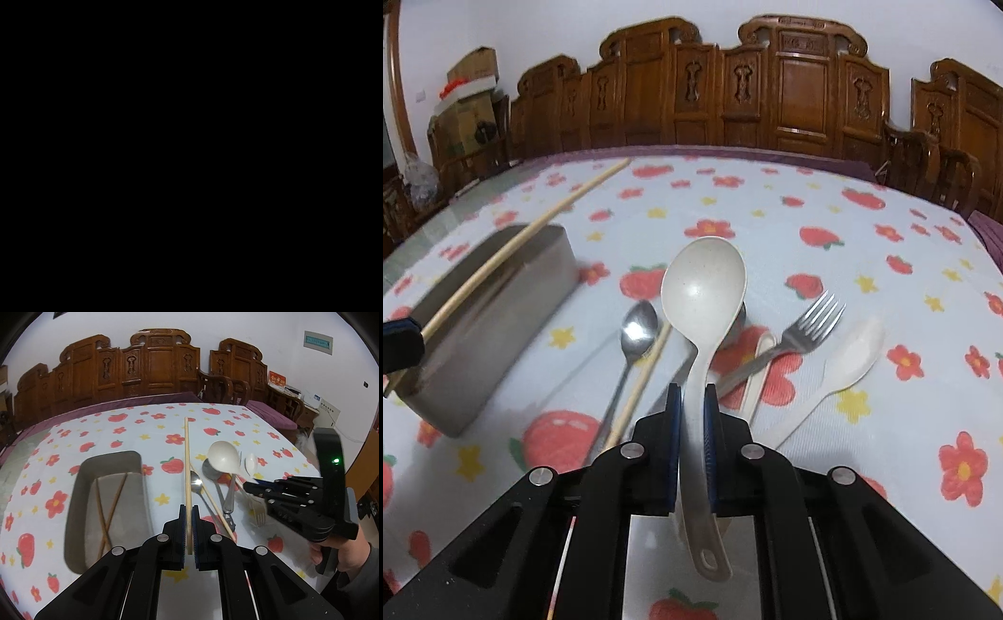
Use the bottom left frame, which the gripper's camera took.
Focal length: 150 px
Query: Along the viewing direction, how far away is the spot at pixel (159,397), in centimeters? Round it. Number only.
Result: 102
Query: At what distance from the camera does the spot at pixel (126,406) appear, in centimeters? Round it. Number only.
Result: 87
Query: From the camera, how far is the spot at pixel (157,418), in centimeters? Round it. Number only.
Result: 48
